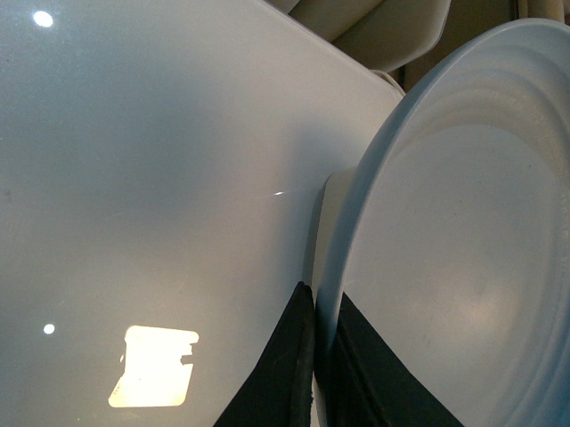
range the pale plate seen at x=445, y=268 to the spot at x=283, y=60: 43.5 cm
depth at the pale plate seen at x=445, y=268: 13.8 cm
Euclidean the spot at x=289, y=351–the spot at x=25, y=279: 32.5 cm
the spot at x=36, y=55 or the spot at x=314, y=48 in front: The spot at x=36, y=55
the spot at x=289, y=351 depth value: 7.2 cm
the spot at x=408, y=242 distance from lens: 12.6 cm
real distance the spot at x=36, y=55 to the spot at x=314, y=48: 35.7 cm
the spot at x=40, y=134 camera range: 32.3 cm
